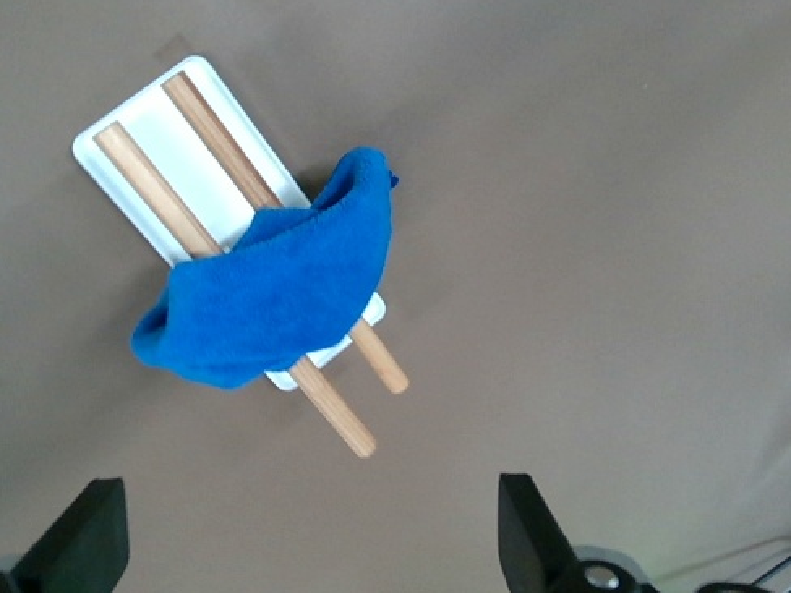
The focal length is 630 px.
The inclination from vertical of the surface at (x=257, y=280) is 82 deg.
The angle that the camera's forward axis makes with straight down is 28 deg.
